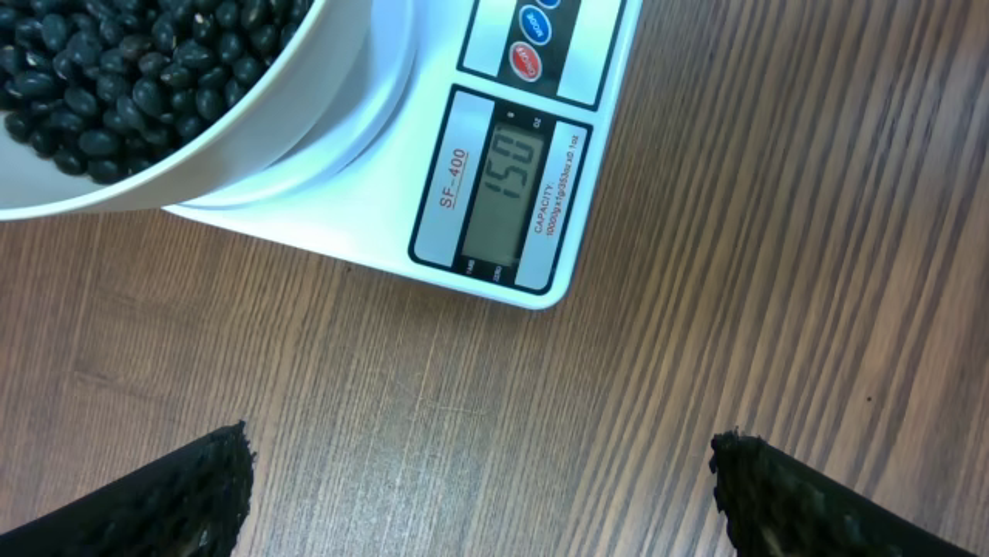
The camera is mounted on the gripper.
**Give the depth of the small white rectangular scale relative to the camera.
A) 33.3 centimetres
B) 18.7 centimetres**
B

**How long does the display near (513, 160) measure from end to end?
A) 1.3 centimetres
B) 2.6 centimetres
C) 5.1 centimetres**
C

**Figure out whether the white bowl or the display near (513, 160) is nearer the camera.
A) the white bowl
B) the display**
A

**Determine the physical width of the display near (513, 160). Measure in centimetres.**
2.0 centimetres.

